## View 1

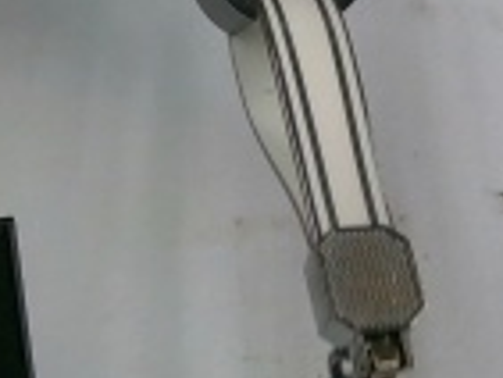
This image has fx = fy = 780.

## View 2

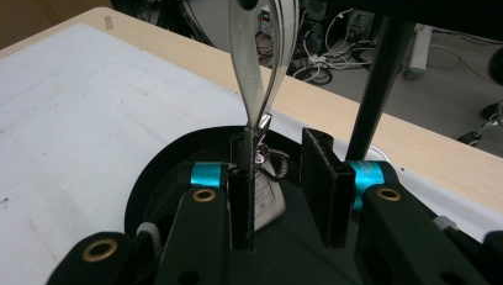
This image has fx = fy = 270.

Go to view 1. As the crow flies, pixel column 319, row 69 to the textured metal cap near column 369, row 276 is 4 centimeters.
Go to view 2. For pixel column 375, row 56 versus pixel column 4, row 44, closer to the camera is pixel column 375, row 56.
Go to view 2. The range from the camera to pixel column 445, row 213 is 22 centimeters.
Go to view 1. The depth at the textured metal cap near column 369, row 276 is 11 centimeters.
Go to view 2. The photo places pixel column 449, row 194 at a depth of 23 centimeters.
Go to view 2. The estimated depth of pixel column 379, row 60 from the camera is 12 centimeters.
